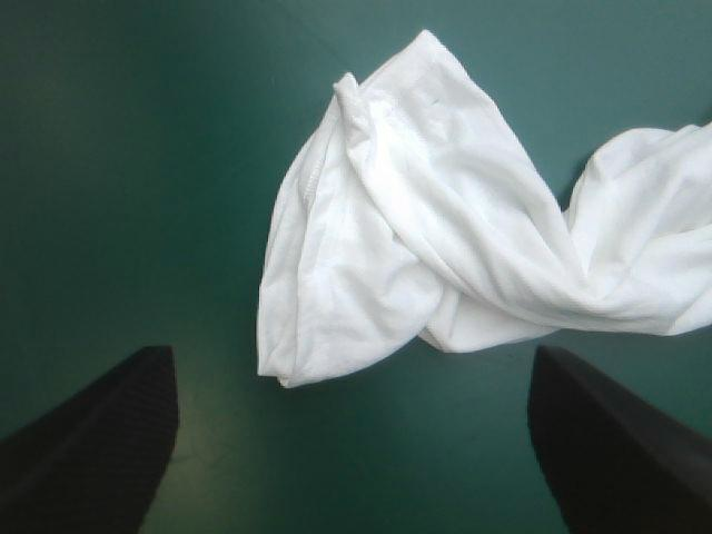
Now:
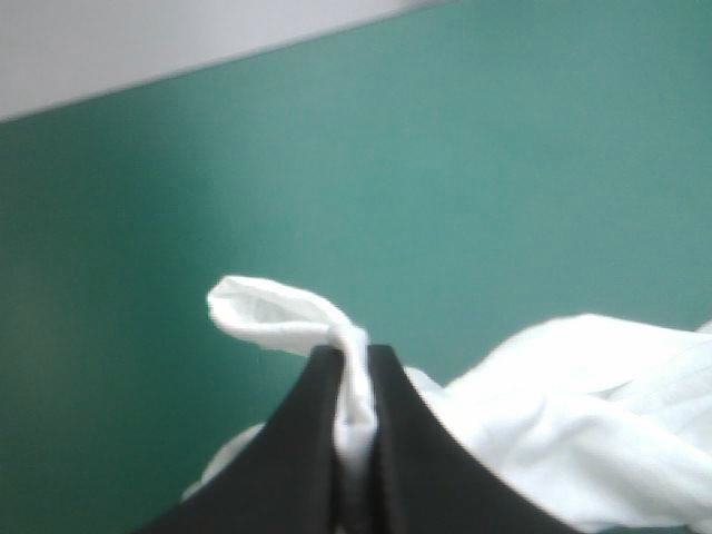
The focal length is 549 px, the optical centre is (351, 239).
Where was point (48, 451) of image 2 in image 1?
[37, 197]
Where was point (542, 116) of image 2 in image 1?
out of view
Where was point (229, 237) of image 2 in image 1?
out of view
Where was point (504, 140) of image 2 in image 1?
out of view
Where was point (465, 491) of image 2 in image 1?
on the gripper
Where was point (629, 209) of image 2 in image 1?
out of view
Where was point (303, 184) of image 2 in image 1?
out of view
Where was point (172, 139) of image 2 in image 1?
out of view
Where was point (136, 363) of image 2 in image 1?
[124, 95]
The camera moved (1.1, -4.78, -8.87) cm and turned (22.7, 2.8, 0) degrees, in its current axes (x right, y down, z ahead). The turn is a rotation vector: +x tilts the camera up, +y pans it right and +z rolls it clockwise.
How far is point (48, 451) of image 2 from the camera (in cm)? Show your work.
Match in image 1: (37, 197)
Lens distortion: small
Without the rotation = (37, 197) rotated by (-22.7, -2.8, 0) degrees = (-17, 423)
Shift in x = -17 - 48 = -65 px
Pixels from centre = -17 - 351 = -368 px
Depth = (focal length * move right - pixels from centre * move ahead) / shift = (549 * 1.1 - (-368) * (-8.87)) / (-65) = (603.9 - 3264.16) / (-65) = -2660.26 / (-65) = 40.9 cm
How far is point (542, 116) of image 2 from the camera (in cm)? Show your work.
Match in image 1: out of view, so can't triangulate
Depth by eye ≈ 52.2 cm
